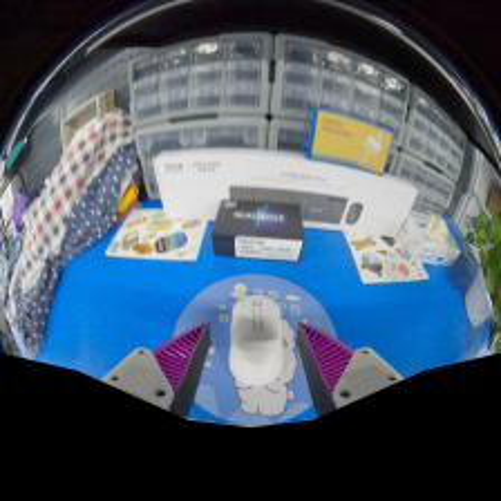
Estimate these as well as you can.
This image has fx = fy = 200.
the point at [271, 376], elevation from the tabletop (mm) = 16
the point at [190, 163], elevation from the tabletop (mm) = 126
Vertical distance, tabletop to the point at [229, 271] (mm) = 0
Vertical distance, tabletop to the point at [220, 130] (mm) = 170
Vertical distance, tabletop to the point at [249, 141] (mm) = 146
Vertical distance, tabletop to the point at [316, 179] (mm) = 110
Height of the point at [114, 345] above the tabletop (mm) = 0
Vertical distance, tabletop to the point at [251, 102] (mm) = 226
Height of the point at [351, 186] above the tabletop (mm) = 106
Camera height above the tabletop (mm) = 249
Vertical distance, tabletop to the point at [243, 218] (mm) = 52
